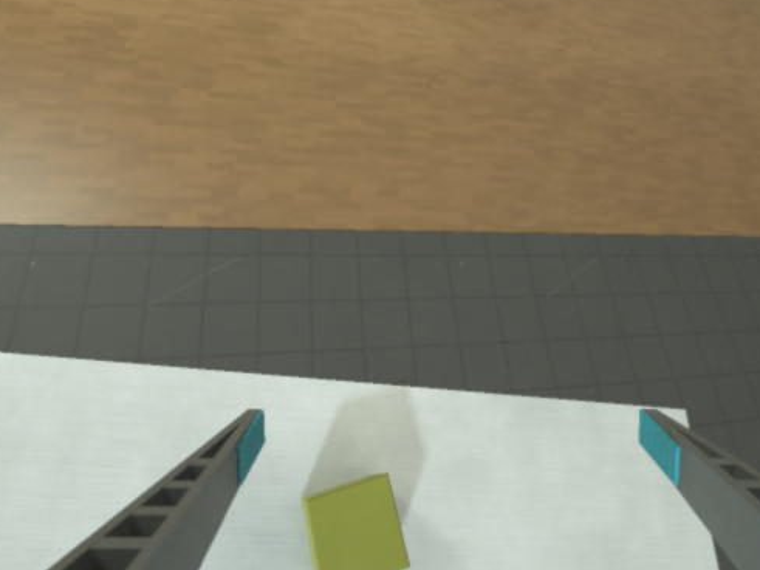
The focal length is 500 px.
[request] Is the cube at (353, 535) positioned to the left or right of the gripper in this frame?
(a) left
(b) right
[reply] (a)
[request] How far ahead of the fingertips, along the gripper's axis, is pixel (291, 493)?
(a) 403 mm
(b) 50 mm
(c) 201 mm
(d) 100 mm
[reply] (d)
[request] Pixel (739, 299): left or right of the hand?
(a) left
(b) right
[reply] (b)
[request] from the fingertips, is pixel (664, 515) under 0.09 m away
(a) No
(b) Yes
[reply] (a)
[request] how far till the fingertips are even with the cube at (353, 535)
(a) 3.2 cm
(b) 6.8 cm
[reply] (b)
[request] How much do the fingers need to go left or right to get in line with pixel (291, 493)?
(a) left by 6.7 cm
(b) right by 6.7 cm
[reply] (a)
